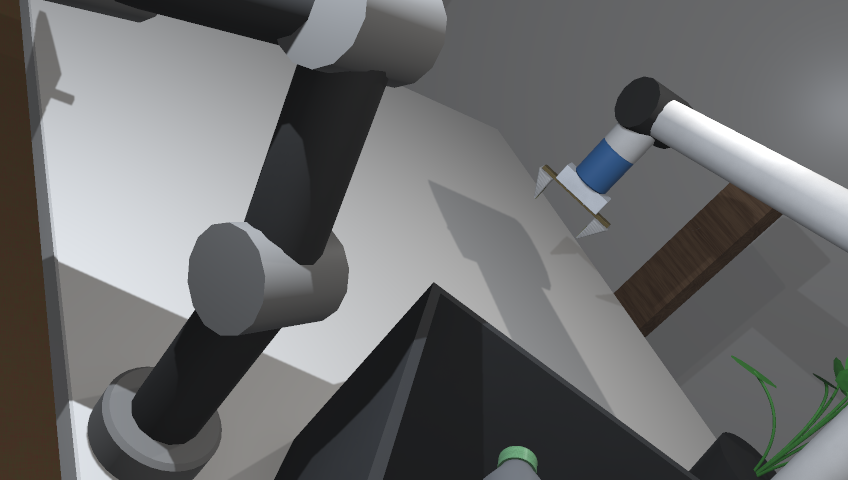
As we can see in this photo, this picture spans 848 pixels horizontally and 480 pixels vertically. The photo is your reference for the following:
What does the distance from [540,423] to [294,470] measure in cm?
20.6

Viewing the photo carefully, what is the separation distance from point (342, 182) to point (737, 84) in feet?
8.182

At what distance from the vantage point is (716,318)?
2.763 metres

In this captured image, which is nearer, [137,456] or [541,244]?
[137,456]

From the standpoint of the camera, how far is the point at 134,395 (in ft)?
1.939

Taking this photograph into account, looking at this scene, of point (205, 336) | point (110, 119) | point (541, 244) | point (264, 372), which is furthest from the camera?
point (541, 244)

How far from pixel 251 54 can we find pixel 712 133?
0.745 meters

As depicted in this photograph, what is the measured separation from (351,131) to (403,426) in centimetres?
30.3

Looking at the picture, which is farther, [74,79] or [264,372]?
[74,79]

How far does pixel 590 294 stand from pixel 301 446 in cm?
89.4

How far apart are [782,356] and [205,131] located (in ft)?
7.621

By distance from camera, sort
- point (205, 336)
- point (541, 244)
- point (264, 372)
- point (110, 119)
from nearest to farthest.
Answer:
point (205, 336)
point (264, 372)
point (110, 119)
point (541, 244)

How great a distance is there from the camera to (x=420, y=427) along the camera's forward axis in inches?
26.28

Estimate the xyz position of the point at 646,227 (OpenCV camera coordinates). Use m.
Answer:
(0.833, -0.047, 2.861)

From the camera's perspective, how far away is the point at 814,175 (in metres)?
0.851

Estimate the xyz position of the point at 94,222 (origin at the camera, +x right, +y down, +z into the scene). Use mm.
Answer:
(-326, -17, 755)

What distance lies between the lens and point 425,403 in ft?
2.152

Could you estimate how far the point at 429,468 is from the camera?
2.248 ft

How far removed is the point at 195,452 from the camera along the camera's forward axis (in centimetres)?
58.8

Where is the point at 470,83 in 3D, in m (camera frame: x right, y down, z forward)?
(0.193, -0.650, 3.177)

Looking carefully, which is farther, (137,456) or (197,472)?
(197,472)

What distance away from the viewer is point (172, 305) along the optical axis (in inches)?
29.07

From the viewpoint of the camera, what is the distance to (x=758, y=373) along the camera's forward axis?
104.3 centimetres
